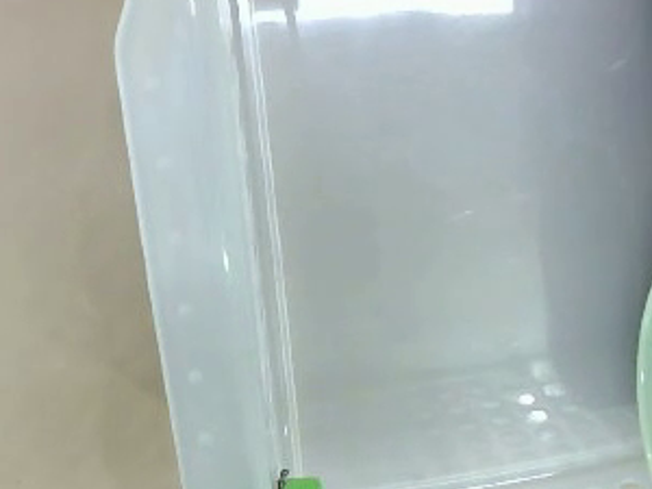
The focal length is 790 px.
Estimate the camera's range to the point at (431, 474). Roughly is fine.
0.22 m
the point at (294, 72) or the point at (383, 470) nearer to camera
the point at (294, 72)
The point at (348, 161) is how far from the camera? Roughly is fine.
0.19 m
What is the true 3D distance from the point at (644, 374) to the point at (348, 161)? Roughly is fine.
0.10 m
